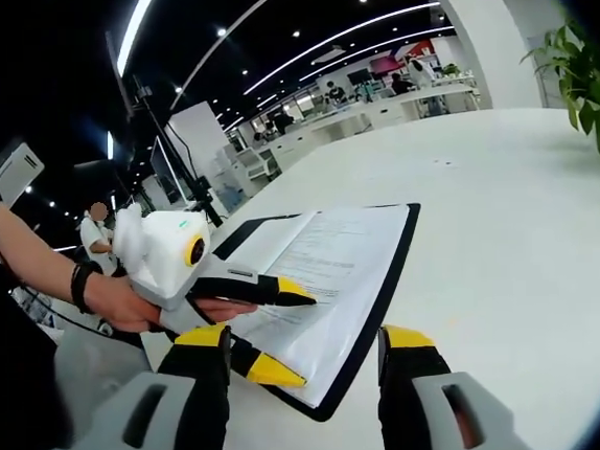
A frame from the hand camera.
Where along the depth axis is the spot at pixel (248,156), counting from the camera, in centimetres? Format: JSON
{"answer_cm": 337.8}

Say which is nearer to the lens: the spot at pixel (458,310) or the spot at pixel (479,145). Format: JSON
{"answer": "spot at pixel (458,310)"}

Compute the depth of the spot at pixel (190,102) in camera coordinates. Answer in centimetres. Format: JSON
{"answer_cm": 409.7}

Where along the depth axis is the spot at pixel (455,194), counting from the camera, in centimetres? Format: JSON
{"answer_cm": 28.4}

